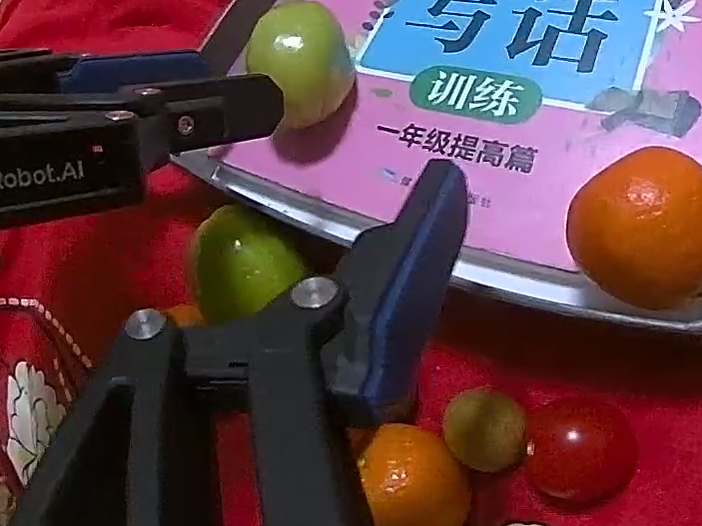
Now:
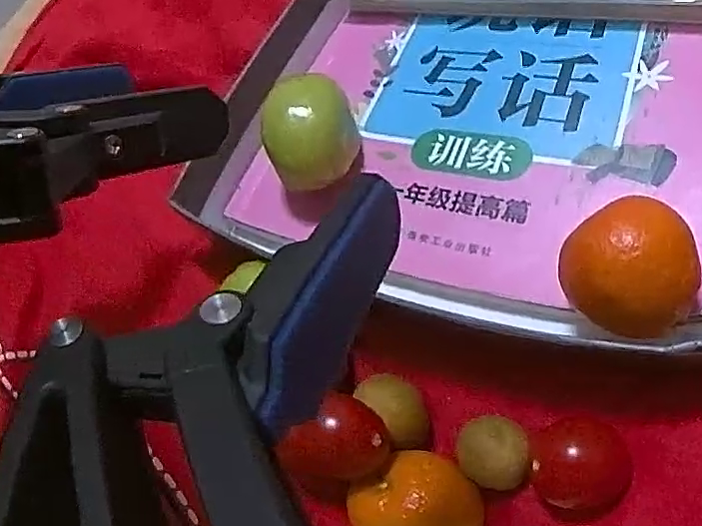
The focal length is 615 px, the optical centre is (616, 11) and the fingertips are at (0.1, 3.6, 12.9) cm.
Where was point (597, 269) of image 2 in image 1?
[612, 231]
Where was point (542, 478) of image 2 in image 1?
[537, 463]
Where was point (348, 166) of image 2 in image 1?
[338, 102]
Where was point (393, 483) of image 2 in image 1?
[372, 461]
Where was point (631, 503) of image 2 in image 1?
[633, 495]
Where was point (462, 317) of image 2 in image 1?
[455, 279]
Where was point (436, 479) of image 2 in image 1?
[419, 458]
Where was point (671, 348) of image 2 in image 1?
[691, 326]
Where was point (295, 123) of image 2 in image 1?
[281, 52]
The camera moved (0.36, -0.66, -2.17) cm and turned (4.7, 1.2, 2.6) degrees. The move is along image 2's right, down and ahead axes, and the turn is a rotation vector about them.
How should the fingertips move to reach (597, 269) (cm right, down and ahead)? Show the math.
Match in image 1: (612, 231)
Lens distortion: too large to triangulate
Depth ≈ 15.4 cm
Right of the camera ≈ -0.5 cm
Down from the camera ≈ 6.9 cm
From the fingertips = (right, down, depth) − fingertips = (-0.5, 6.9, 15.4) − (0.1, 3.6, 12.9) = (-0.6, 3.3, 2.5) cm
Between the fingers? no
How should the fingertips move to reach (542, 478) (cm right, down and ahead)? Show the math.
Match in image 1: (537, 463)
Lens distortion: too large to triangulate
Depth ≈ 13.1 cm
Right of the camera ≈ -2.0 cm
Down from the camera ≈ 12.7 cm
From the fingertips = (right, down, depth) − fingertips = (-2.0, 12.7, 13.1) − (0.1, 3.6, 12.9) = (-2.1, 9.1, 0.2) cm
Between the fingers? no
